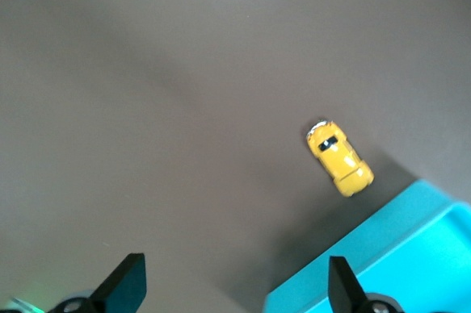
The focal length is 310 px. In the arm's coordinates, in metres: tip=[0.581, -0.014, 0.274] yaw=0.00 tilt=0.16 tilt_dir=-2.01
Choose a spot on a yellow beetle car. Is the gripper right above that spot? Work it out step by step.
Yellow beetle car: pixel (352, 175)
Spot straight below the gripper: (264, 139)
Gap right in the picture ≈ 0.114 m
Gap up in the picture ≈ -0.037 m
Picture right, in the arm's axes = (cos(yaw), sin(yaw)) = (cos(0.00), sin(0.00)) = (1.000, 0.000)
Picture up, in the arm's axes = (-sin(yaw), cos(yaw)) = (0.000, 1.000)
Move = gap right × picture right + gap up × picture up = 0.114 × (1.000, 0.000) + (-0.037) × (0.000, 1.000) = (0.114, -0.037) m
Target = tip + move = (0.581, -0.014) + (0.114, -0.037) = (0.695, -0.051) m
Length of the move = √(0.114² + (-0.037)²) = 0.120 m
Lined up (within 0.02 m)? 0.120 ≥ 0.02, so no
